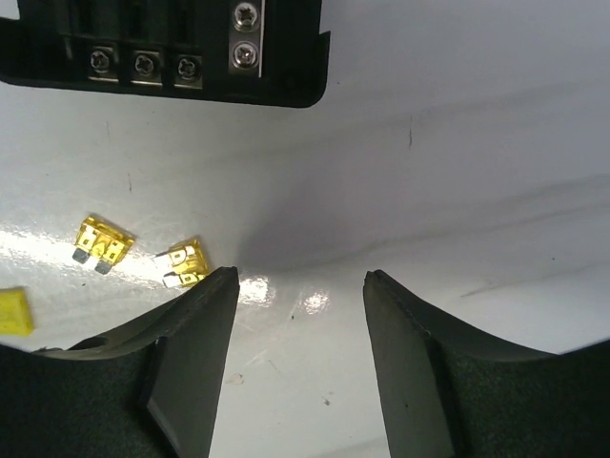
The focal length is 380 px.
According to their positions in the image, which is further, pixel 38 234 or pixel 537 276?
pixel 537 276

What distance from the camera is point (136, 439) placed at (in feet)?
0.220

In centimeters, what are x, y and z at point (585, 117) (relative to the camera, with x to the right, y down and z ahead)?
(11.5, -4.7, 15.3)

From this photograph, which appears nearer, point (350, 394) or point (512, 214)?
point (512, 214)

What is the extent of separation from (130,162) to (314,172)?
0.068 metres

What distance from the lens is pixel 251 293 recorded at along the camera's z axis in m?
0.161

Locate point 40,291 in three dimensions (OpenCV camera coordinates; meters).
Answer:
(-0.107, 0.024, 0.149)

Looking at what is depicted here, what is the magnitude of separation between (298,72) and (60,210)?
0.103 meters

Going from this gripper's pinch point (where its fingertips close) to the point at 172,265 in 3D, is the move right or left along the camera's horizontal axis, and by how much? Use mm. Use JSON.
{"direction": "left", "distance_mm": 50}

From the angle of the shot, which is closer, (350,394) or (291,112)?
(291,112)

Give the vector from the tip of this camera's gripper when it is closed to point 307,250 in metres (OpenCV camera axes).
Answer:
(0.006, -0.010, 0.009)

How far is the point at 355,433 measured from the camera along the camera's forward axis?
0.197 metres

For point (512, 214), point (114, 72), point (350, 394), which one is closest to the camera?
point (114, 72)

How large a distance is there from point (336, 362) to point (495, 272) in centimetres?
8.6

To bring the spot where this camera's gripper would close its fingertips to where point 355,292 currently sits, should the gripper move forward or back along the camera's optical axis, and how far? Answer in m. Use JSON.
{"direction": "forward", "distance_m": 0.019}

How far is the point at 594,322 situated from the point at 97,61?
0.804ft

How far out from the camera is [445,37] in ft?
0.445

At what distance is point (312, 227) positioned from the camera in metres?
0.154

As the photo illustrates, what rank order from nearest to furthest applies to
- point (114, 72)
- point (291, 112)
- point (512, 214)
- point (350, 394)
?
point (114, 72) < point (291, 112) < point (512, 214) < point (350, 394)

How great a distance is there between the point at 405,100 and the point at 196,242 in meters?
0.098

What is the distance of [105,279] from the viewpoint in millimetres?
151

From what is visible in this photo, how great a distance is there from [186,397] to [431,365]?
2.20 inches

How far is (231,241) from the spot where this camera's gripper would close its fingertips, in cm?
2.9

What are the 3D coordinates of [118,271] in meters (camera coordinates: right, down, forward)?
(-0.076, 0.016, 0.150)

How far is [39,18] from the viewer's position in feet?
0.334

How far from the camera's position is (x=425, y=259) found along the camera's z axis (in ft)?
0.546

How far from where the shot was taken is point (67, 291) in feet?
0.494
